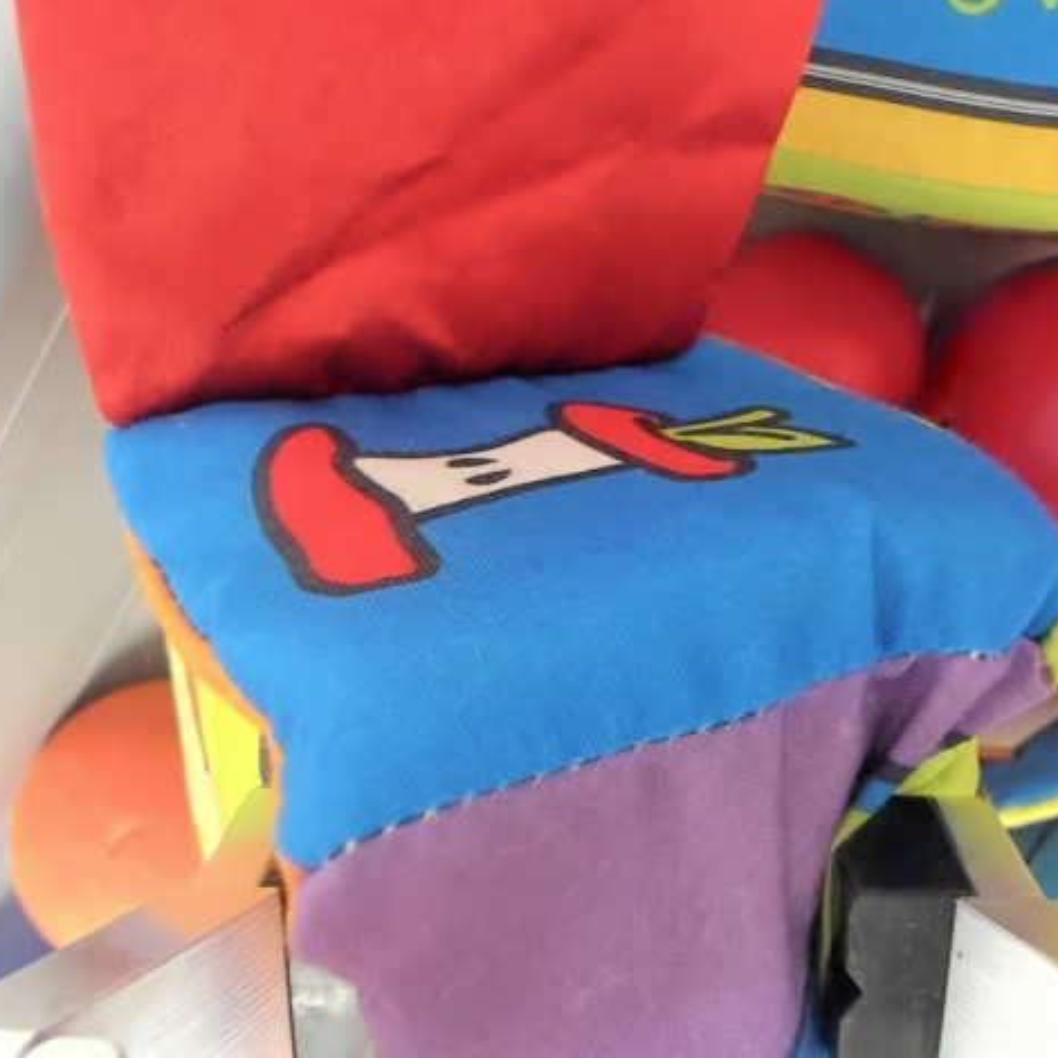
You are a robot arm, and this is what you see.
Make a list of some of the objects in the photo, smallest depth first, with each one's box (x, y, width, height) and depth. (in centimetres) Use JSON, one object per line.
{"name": "red plastic ball", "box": [705, 234, 220, 170], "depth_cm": 18.8}
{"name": "orange ball", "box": [11, 681, 189, 267], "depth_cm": 21.2}

